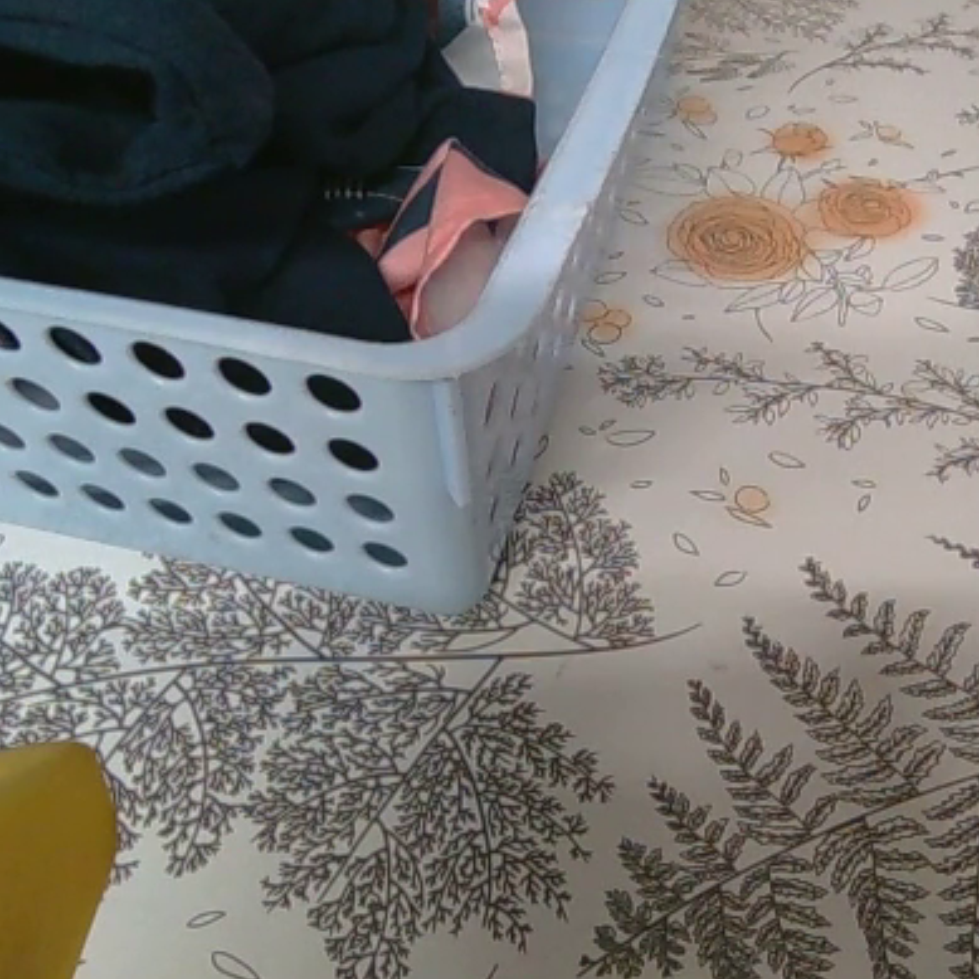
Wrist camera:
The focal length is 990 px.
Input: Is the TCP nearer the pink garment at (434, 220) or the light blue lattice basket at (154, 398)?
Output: Closest is the light blue lattice basket.
